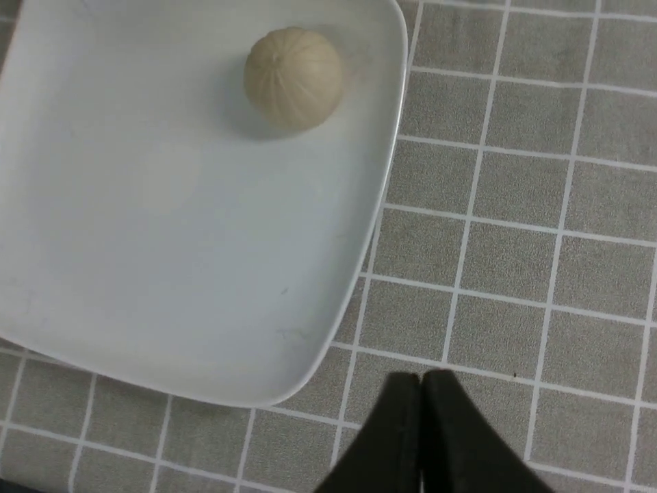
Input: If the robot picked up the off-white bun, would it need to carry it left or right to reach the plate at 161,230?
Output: Left
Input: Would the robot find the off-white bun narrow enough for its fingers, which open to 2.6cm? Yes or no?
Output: No
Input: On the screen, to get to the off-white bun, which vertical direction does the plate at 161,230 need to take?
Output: Up
